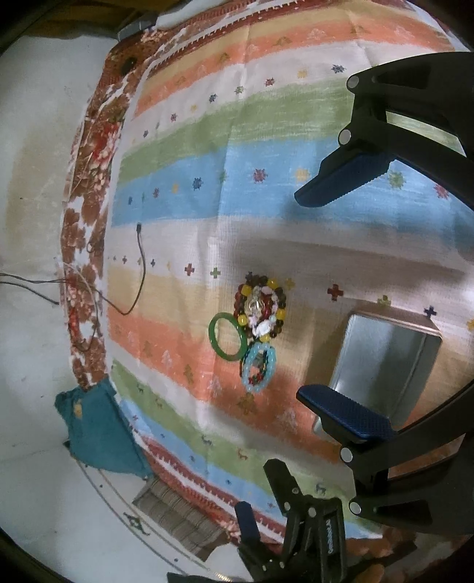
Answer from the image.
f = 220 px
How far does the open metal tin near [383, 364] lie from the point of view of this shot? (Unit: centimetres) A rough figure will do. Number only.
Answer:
20
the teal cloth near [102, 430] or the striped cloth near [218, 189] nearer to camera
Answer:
striped cloth
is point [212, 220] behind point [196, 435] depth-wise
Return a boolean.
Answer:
False
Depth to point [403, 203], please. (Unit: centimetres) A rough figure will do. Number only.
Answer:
17
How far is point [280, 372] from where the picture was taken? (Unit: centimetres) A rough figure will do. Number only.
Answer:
28
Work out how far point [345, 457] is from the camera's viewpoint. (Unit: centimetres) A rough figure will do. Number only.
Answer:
6
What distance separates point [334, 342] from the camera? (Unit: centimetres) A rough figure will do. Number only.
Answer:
24
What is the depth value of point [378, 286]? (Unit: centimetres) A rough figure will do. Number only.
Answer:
20
